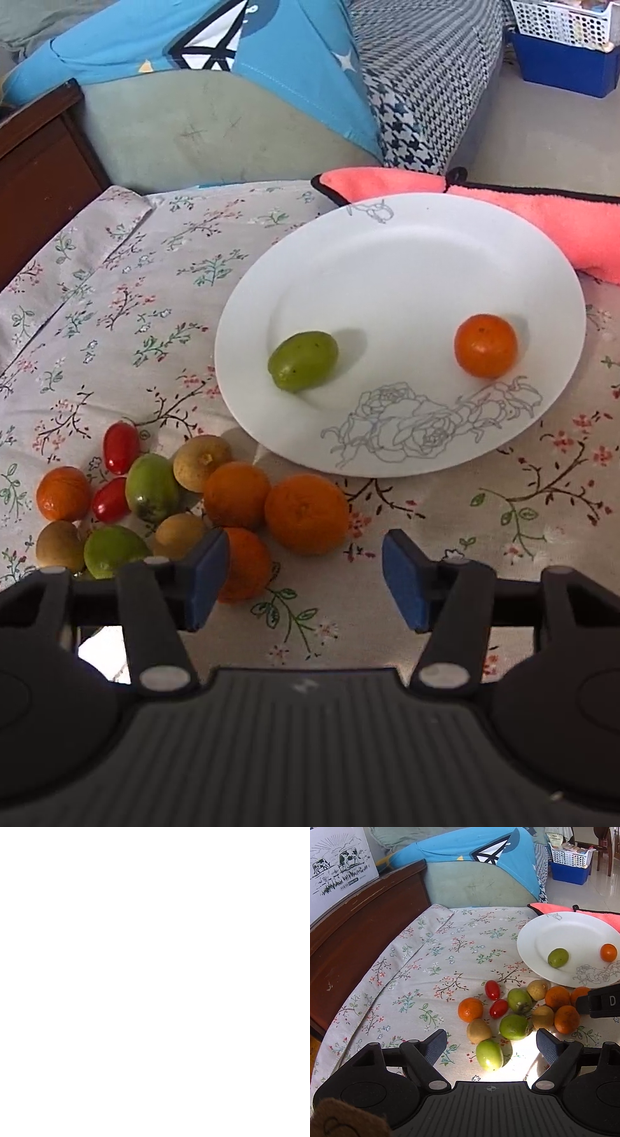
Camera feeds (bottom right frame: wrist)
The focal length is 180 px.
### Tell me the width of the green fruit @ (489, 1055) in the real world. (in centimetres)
2.7

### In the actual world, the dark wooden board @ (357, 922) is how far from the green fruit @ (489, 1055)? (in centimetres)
32.3

